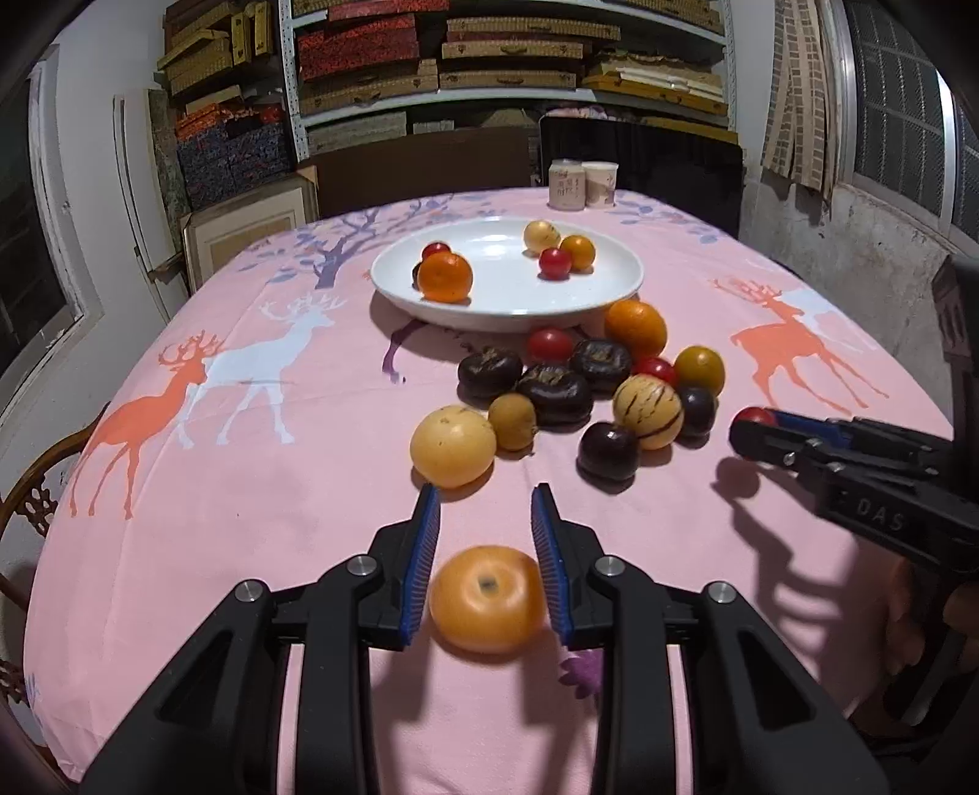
[request] where is the yellow round fruit at (x=453, y=446) relative to the white plate at (x=507, y=318) in camera left/right, up/down, forward/back terms? No need to be exact.
[reply] left: 3cm, down: 8cm, back: 7cm
[request] Compared with the yellow round fruit at (x=453, y=446), is the orange-yellow fruit at (x=486, y=600) farther from the camera or closer to it?
[reply] closer
[request] In image coordinates, must the white plate at (x=507, y=318) move up or down to reach the orange-yellow fruit at (x=486, y=600)?
[reply] down
[request] Would a 10cm gap between the fingers be too small for the yellow round fruit at (x=453, y=446)? True or false?
[reply] false
